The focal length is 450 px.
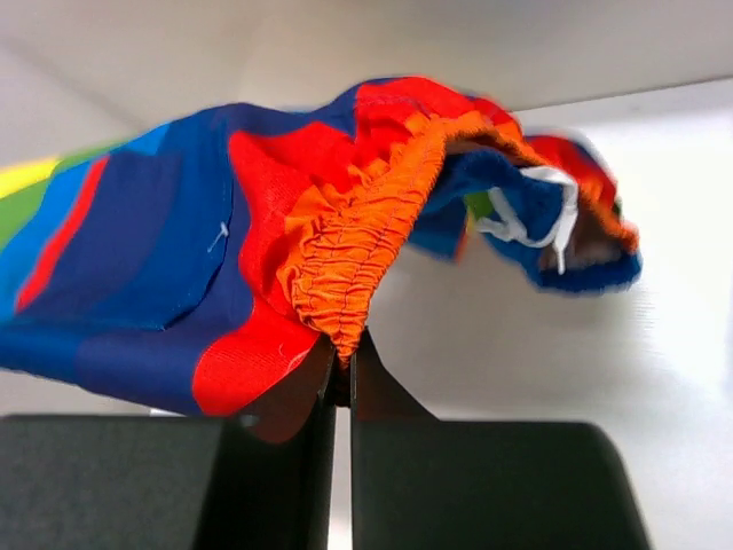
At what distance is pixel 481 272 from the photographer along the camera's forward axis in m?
0.586

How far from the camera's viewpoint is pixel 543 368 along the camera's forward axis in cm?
51.6

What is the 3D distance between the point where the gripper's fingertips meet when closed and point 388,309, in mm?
493

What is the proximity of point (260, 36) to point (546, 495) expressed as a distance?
0.639 metres

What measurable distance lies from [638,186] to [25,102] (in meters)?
0.899

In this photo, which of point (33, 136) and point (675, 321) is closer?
point (675, 321)

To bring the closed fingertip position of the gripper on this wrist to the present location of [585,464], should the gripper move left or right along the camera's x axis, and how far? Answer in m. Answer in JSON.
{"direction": "right", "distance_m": 0.021}

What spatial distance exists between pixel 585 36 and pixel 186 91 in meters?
0.581

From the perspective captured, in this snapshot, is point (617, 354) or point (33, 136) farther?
point (33, 136)

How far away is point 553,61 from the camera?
0.516m

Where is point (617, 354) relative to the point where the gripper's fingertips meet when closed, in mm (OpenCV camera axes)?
(279, 62, 333)

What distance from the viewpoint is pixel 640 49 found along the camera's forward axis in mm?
479

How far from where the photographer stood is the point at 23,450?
0.099ft

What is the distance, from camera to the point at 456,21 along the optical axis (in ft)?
1.582

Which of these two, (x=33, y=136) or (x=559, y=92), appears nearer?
(x=559, y=92)

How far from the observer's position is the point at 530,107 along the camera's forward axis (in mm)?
606

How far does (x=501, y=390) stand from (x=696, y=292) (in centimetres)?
23.2

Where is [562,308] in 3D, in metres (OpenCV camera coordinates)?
(0.230, 0.030, 0.523)

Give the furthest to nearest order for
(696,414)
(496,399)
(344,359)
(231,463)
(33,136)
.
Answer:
1. (33,136)
2. (496,399)
3. (696,414)
4. (344,359)
5. (231,463)

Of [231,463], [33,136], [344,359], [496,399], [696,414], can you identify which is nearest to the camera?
[231,463]

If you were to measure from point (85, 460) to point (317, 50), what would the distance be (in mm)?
623

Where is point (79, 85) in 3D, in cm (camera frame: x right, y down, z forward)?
(-49.3, -33.7, 74.4)

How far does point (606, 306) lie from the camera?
50.0 cm

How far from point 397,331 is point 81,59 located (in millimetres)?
633

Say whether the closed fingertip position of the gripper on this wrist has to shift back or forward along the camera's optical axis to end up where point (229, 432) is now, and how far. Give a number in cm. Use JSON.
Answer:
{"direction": "back", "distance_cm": 11.5}

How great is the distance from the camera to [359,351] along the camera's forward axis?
0.115m

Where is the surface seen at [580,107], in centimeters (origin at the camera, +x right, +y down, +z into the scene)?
(27.8, -23.2, 57.8)
